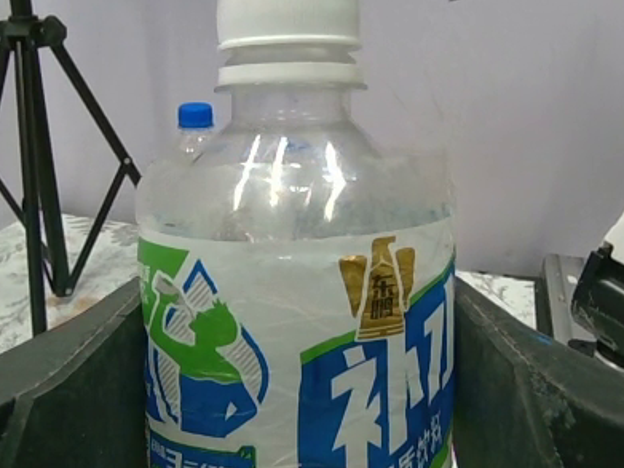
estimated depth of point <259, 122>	116 millimeters.
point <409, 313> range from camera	109 millimeters.
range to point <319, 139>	113 millimeters.
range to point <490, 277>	760 millimeters.
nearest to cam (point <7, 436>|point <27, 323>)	Point <7, 436>.
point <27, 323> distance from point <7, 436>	645 millimeters.
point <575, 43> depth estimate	685 millimeters.
